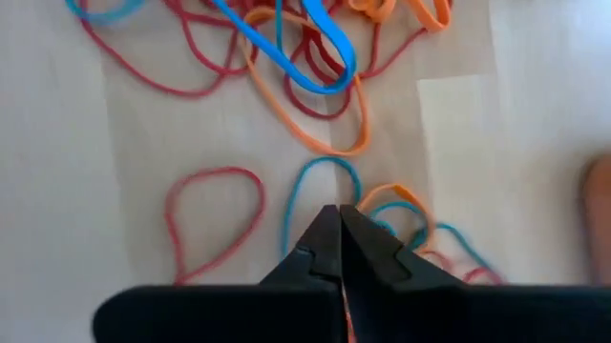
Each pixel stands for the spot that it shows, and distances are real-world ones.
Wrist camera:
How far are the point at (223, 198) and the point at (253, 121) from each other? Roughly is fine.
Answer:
Straight line: 4 cm.
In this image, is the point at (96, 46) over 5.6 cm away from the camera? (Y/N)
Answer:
Y.
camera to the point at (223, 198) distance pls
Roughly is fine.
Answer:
About 14 cm.
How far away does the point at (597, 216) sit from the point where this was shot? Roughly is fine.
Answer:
Approximately 16 cm.
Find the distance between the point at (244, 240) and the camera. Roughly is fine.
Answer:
About 14 cm from the camera.
